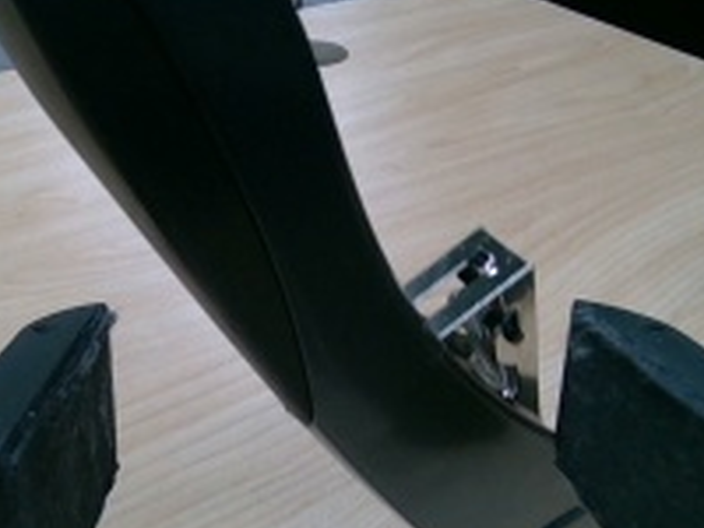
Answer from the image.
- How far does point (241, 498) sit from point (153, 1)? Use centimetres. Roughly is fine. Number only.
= 21
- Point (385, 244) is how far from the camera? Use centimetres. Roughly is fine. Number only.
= 39
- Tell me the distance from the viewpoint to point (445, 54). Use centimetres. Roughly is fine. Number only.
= 59
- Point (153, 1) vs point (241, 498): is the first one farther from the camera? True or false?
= false
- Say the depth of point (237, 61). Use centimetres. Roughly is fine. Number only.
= 8
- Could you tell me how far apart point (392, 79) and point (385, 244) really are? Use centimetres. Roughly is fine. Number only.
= 20
